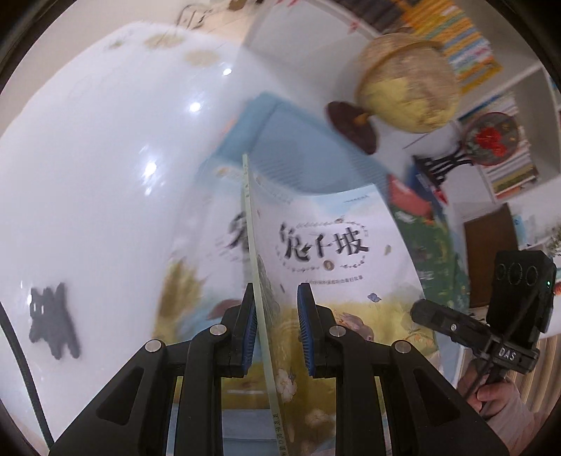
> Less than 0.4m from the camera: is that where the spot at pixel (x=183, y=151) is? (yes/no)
yes
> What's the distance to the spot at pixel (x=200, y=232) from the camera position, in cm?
roughly 17.2cm
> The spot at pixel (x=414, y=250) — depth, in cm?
roughly 33.9cm
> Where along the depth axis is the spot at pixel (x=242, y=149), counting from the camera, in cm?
roughly 24.3cm
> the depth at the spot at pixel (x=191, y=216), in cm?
roughly 17.5cm
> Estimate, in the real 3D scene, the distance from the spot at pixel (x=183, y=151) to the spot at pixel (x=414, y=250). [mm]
roughly 400mm
